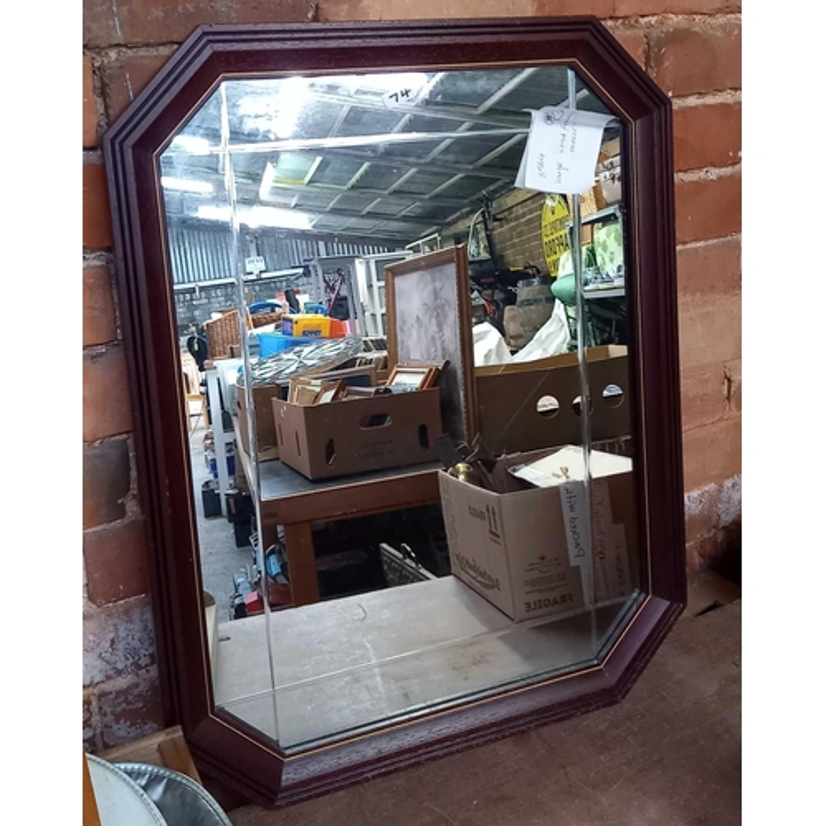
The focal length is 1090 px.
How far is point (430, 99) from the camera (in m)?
1.01
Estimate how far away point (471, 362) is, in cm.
109.4
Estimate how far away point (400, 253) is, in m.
1.04
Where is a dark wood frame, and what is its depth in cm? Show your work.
Location: (162, 380)
Edge pixels: (354, 777), (420, 23)
Size in pixels = sqrt((420 - 354)**2 + (777 - 23)**2) = 757 px
Physical size ~ 69.0 cm
Distance = focal length * physical size / size in pixels = 1090 * 69.0 / 757 = 99.4 cm
